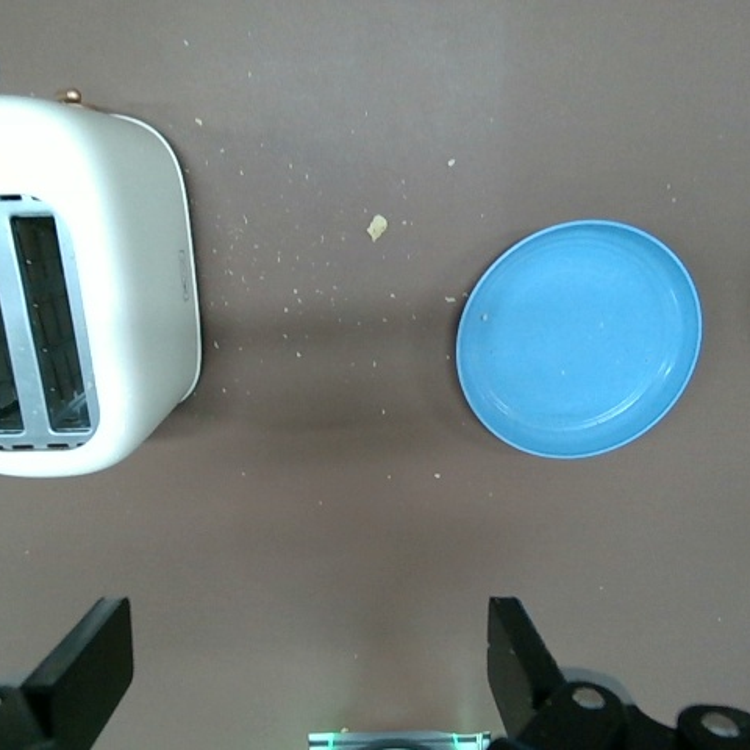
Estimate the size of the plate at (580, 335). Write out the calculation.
Real size ~ 19.7 cm
Opposite edges: (490, 428), (668, 250)
Size in pixels = sqrt((668 - 490)**2 + (428 - 250)**2) = 252 px
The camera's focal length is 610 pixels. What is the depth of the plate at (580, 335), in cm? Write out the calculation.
Distance from the camera = focal length * real size / size in pixels = 610 * 19.7 / 252 = 47.7 cm
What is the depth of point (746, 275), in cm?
49.5
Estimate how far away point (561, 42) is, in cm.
44.4
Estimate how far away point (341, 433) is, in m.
0.541
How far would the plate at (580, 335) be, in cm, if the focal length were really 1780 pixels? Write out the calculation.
Distance from the camera = focal length * real size / size in pixels = 1780 * 19.7 / 252 = 139.2 cm
